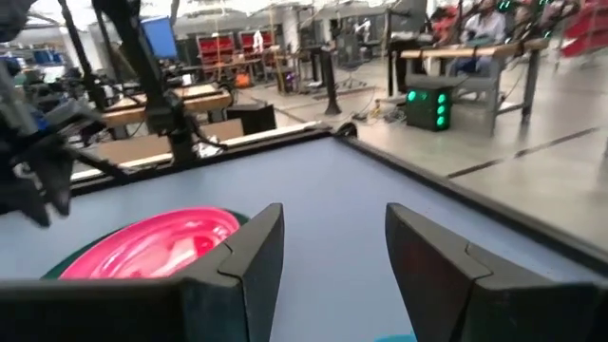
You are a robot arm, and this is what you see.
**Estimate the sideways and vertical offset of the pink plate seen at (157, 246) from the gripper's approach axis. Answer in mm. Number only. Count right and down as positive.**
(-197, 170)

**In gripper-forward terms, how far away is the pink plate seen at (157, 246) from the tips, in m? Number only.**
0.233

